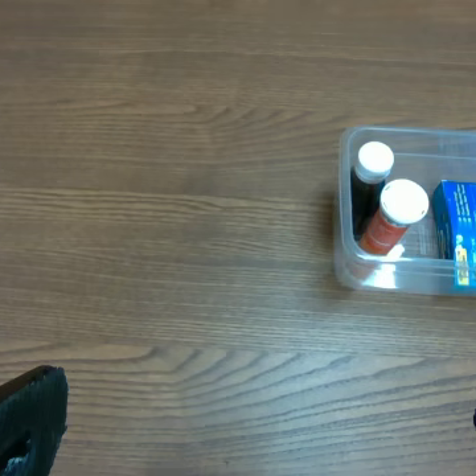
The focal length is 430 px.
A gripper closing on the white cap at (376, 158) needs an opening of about 2.9 cm.
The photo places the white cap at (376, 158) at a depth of 34.9 cm.
